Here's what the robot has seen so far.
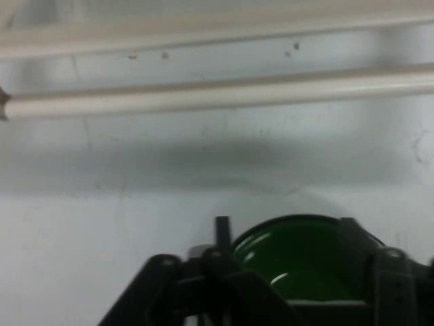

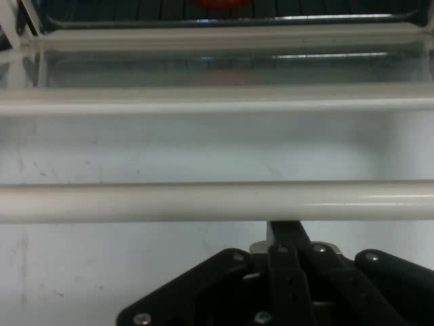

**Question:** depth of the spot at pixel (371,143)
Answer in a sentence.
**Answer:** The spot at pixel (371,143) has a depth from the camera of 36.0cm.

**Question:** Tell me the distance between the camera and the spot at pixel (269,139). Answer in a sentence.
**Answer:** From where the picture was taken, the spot at pixel (269,139) is about 36.6cm away.

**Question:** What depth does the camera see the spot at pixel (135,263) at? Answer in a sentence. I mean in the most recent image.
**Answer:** In camera coordinates, the spot at pixel (135,263) has a depth of 31.9cm.

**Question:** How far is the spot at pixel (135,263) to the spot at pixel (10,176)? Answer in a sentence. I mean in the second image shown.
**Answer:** Measured point to point, the spot at pixel (135,263) and the spot at pixel (10,176) are 13.7cm apart.

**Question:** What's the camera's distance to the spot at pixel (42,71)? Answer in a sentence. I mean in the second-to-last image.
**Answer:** The photo places the spot at pixel (42,71) at a depth of 40.4cm.

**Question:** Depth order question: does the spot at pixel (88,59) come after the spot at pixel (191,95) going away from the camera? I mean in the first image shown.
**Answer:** yep

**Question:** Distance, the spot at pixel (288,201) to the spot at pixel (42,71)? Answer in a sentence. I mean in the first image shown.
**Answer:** The distance from the spot at pixel (288,201) to the spot at pixel (42,71) is 26.8cm.

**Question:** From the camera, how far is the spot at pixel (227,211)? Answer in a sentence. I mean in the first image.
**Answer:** The distance between the lens and the spot at pixel (227,211) is 37.0cm.

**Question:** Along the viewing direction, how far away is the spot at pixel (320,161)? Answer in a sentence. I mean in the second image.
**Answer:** From where the picture was taken, the spot at pixel (320,161) is about 35.4cm away.

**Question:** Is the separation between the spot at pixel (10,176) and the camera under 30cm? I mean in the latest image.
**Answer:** nope

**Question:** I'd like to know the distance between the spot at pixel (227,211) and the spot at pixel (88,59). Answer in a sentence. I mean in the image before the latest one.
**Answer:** Going straight from the spot at pixel (227,211) to the spot at pixel (88,59) covers 19.8cm.

